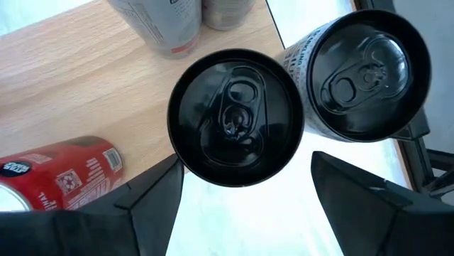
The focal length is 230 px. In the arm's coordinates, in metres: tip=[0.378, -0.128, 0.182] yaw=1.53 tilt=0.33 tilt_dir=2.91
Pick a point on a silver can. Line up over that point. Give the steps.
Silver can: pixel (164, 20)
Spot straight below the gripper: (247, 167)
Error right in the image ≈ -0.043 m
Error up in the image ≈ 0.078 m
Image right, in the arm's axes = (cos(yaw), sin(yaw)) = (cos(1.53), sin(1.53)) = (0.041, 0.999)
Image up, in the arm's axes = (-sin(yaw), cos(yaw)) = (-0.999, 0.041)
Move = error right * image right + error up * image up = -0.043 * (0.041, 0.999) + 0.078 * (-0.999, 0.041) = (-0.080, -0.040) m
Goal = tip + move = (0.378, -0.128) + (-0.080, -0.040) = (0.298, -0.168) m
Distance to move = sqrt((-0.080)^2 + (-0.040)^2) = 0.089 m
Lined up already (within 0.02 m)? 0.089 >= 0.02, so no
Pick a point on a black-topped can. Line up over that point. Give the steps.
Black-topped can: pixel (235, 118)
Spot straight below the gripper: (247, 167)
Error right in the image ≈ -0.008 m
Error up in the image ≈ 0.023 m
Image right, in the arm's axes = (cos(yaw), sin(yaw)) = (cos(1.53), sin(1.53)) = (0.041, 0.999)
Image up, in the arm's axes = (-sin(yaw), cos(yaw)) = (-0.999, 0.041)
Move = error right * image right + error up * image up = -0.008 * (0.041, 0.999) + 0.023 * (-0.999, 0.041) = (-0.023, -0.007) m
Goal = tip + move = (0.378, -0.128) + (-0.023, -0.007) = (0.355, -0.135) m
Distance to move = sqrt((-0.023)^2 + (-0.007)^2) = 0.024 m
Lined up already (within 0.02 m)? 0.024 >= 0.02, so no
